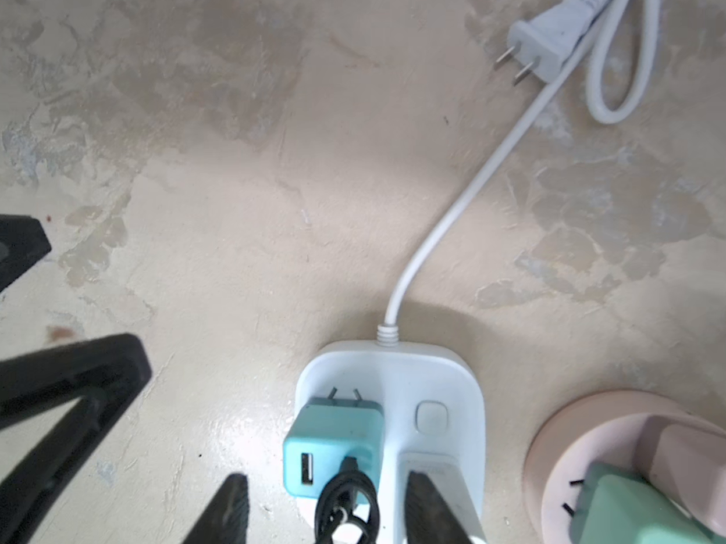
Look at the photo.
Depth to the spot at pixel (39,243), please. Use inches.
approximately 5.6 in
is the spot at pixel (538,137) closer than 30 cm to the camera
yes
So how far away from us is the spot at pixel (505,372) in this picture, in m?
approximately 0.224 m
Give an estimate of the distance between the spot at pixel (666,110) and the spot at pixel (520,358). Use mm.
approximately 136 mm
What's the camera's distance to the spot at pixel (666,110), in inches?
approximately 8.3 in
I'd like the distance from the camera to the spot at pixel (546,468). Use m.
approximately 0.201 m
